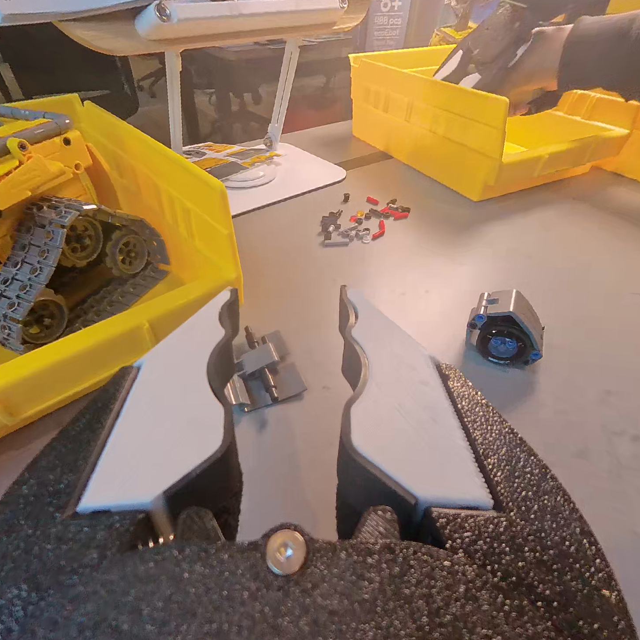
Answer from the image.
Tell me how far into the scene the spot at pixel [184, 193] sits, measured from the camera. I need it in mm. Tell me briefly.
About 229 millimetres.
How much is the distance from the spot at pixel [213, 67] to the spot at pixel [398, 48] in mm? Tell me briefly.
Around 1552 millimetres.
Length of the straight line joining the spot at pixel [201, 447] and the spot at pixel [202, 201] in mm? Tell me briefly.
About 182 millimetres.
Please tell me the depth of the spot at pixel [213, 67] as seen from the camera. I need it in mm. Tell me briefly.
Roughly 1719 millimetres.
How far away from the viewer does the spot at pixel [202, 201] sit in mm? Tell me briefly.
214 millimetres, roughly.
